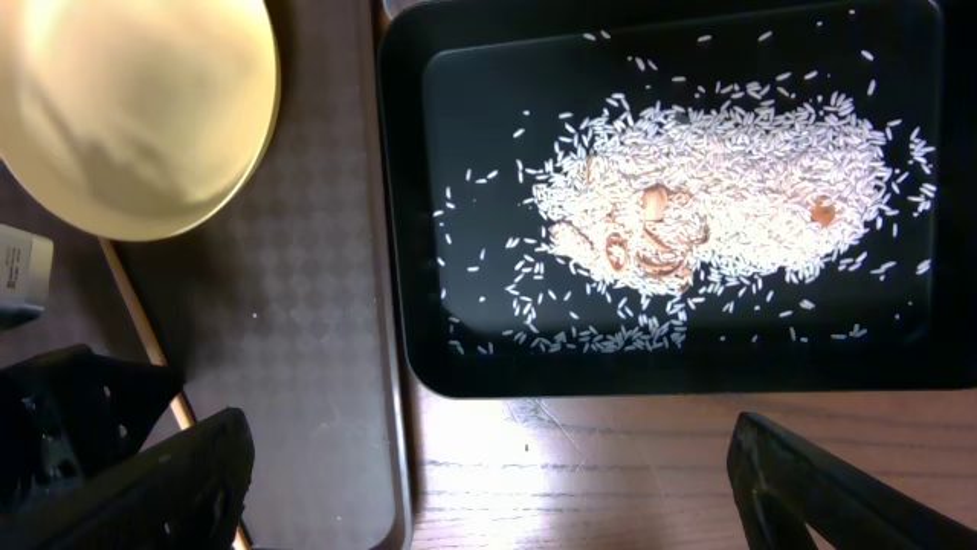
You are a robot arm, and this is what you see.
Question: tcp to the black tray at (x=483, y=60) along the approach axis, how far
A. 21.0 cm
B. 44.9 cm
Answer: A

